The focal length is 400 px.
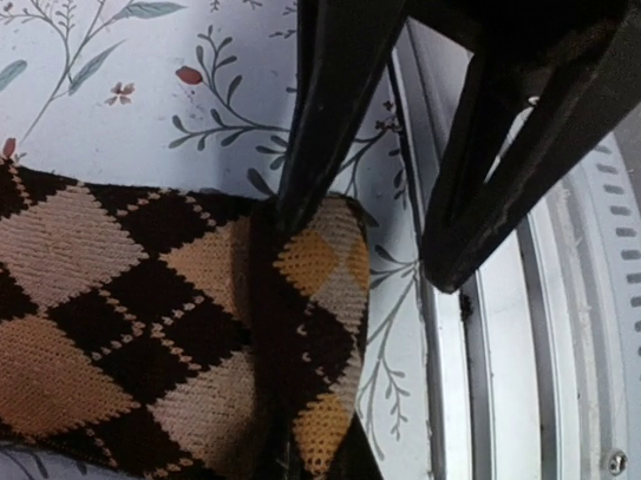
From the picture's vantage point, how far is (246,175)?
12.2cm

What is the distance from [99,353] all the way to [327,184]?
0.231 ft

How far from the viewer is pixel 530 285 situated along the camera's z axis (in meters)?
0.13

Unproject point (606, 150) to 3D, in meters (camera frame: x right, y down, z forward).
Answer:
(0.144, -0.043, 0.164)

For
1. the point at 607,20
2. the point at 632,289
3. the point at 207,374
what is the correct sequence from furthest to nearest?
1. the point at 632,289
2. the point at 207,374
3. the point at 607,20

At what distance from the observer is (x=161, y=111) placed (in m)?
0.12

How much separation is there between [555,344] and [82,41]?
21.2 centimetres

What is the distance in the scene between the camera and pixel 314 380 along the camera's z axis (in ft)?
0.26

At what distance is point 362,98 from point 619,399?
152mm

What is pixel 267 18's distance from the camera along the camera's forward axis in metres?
0.15

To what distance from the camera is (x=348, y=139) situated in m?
0.07

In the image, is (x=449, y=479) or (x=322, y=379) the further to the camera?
(x=449, y=479)

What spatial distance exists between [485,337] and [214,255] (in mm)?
88

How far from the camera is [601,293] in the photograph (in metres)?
0.14

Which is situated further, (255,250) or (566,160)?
(255,250)

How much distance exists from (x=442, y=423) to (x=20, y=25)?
22.2 centimetres

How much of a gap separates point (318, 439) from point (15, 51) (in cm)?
17.5

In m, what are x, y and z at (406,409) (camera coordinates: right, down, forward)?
(0.025, 0.050, 0.109)

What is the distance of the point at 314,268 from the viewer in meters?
0.09

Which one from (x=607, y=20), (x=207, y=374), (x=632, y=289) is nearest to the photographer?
(x=607, y=20)

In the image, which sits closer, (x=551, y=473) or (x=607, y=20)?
(x=607, y=20)

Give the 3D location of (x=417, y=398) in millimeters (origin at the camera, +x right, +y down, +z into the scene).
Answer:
(29, 47, 111)

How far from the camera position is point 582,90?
2.57 inches
